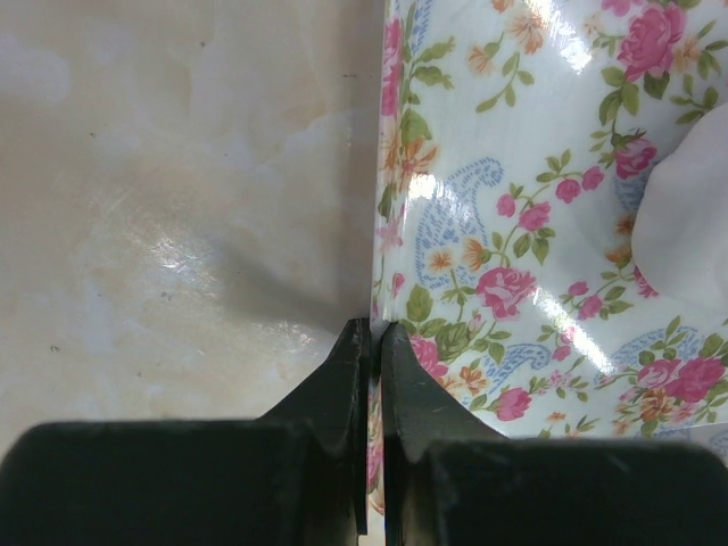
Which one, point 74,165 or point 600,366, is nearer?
point 74,165

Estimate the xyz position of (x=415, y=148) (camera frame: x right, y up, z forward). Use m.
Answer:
(0.013, 0.032, 0.125)

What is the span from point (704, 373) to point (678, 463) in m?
0.20

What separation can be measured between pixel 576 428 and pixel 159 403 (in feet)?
0.50

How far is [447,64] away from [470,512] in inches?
4.24

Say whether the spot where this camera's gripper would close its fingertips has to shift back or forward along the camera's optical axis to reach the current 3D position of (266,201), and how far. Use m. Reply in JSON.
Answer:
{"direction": "back", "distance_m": 0.023}

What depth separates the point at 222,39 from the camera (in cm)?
10.7

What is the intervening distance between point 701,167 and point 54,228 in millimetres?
169

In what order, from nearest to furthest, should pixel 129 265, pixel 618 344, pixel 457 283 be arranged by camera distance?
pixel 129 265
pixel 457 283
pixel 618 344

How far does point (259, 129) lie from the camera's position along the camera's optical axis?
11.7 cm

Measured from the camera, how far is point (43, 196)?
0.12 m

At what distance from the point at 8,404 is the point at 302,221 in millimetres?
99

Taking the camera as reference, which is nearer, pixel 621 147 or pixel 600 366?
pixel 621 147

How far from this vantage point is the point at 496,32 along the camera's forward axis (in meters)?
0.11

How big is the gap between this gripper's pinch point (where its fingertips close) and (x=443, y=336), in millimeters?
23

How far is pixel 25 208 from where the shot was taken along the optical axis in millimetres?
116

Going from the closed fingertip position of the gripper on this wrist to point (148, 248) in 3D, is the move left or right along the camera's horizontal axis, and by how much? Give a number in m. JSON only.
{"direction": "left", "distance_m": 0.058}

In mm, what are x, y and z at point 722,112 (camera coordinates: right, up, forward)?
(97, 44, 129)

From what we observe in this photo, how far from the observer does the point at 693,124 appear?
0.443ft

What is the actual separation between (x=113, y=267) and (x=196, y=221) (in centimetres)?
2.5

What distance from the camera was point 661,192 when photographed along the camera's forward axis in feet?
0.45

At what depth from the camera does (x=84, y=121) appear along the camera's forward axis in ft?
0.36

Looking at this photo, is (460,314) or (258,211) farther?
(460,314)

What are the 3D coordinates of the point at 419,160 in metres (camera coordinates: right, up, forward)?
(0.014, 0.029, 0.126)

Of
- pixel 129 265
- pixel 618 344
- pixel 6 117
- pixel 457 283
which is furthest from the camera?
pixel 618 344

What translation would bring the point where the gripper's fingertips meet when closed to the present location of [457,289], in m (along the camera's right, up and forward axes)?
(0.025, 0.014, -0.001)

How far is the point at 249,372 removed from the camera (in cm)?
15.0
